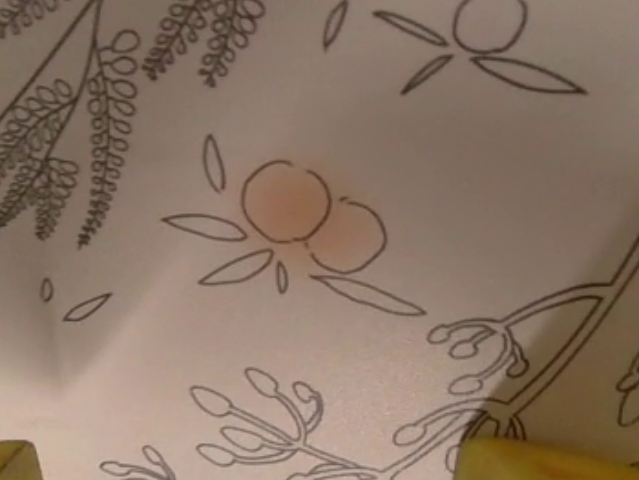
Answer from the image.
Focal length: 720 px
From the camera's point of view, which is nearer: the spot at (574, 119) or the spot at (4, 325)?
Going with the spot at (574, 119).

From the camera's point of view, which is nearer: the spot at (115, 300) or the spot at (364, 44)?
Going with the spot at (364, 44).

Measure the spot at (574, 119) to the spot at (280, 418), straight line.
Just about 5.3 cm.

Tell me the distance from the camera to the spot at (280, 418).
Depth: 9.7 cm.

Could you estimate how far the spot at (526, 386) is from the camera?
Roughly 8.7 cm.

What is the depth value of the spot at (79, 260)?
Depth: 9.1 cm.

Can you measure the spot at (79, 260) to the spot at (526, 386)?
About 5.7 cm.

